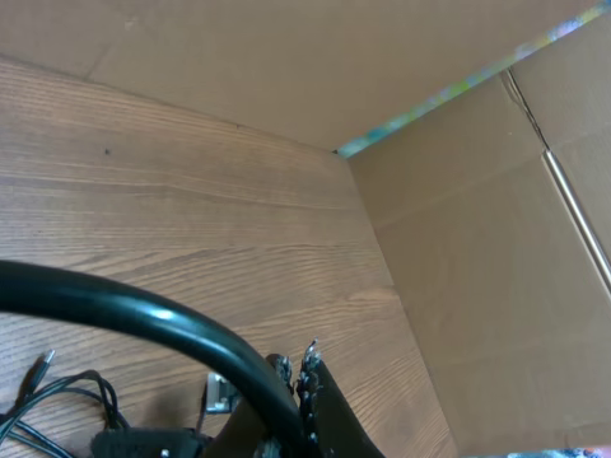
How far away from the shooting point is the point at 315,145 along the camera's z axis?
102.9 cm

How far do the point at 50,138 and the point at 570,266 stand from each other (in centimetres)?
95.3

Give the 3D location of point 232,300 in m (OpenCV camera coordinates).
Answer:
(-0.108, 0.106, 0.609)

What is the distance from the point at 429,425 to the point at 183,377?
2.149 feet

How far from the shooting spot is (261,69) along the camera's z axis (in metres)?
0.670

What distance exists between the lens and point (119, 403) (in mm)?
426

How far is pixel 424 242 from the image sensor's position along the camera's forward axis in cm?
104.1

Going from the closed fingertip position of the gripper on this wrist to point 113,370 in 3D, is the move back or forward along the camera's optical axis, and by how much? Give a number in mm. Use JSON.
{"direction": "forward", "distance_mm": 339}

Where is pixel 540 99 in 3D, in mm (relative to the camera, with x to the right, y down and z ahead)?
(507, -279, 896)

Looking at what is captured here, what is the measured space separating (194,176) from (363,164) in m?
0.600

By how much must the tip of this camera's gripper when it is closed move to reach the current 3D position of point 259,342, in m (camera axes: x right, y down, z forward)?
(-0.067, 0.137, 0.523)

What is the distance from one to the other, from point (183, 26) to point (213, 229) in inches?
11.24

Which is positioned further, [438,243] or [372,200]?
[372,200]

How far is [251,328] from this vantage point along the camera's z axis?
2.023 ft

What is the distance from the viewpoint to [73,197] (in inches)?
18.77

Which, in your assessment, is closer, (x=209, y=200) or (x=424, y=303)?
(x=209, y=200)

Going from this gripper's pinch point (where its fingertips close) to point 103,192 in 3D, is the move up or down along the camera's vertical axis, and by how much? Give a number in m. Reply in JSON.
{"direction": "up", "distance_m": 0.079}

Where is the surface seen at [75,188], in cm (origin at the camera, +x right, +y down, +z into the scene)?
(-27.2, -4.7, 48.3)

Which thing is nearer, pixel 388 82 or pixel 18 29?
pixel 18 29

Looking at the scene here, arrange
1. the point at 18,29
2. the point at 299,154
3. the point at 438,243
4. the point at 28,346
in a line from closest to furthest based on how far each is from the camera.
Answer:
the point at 28,346 < the point at 18,29 < the point at 299,154 < the point at 438,243

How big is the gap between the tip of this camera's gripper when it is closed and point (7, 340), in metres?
0.392

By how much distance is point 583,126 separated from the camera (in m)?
0.849

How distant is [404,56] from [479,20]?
14.3cm

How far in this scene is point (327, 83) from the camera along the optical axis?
0.779m

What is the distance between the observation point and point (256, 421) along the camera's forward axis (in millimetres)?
64

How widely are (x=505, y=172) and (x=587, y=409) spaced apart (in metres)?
0.519

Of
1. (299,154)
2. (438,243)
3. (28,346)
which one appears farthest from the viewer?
(438,243)
